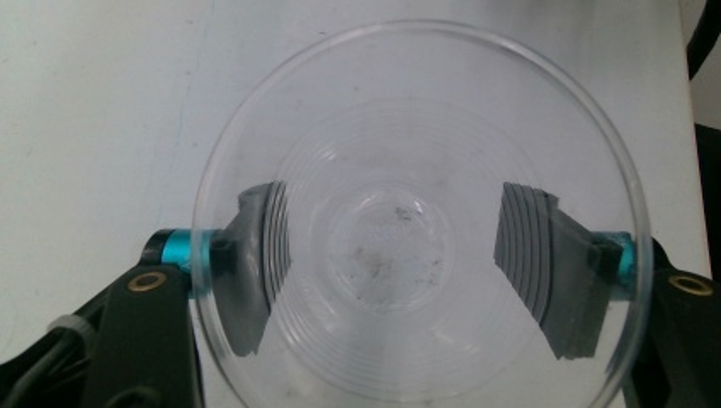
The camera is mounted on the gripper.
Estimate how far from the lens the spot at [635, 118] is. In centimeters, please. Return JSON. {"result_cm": 21.9}
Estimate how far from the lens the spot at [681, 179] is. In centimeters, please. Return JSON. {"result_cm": 20.9}
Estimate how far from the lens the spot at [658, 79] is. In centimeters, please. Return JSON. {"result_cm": 22.6}
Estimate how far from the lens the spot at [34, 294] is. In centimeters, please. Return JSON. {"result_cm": 19.7}
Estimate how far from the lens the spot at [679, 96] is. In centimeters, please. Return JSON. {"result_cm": 22.3}
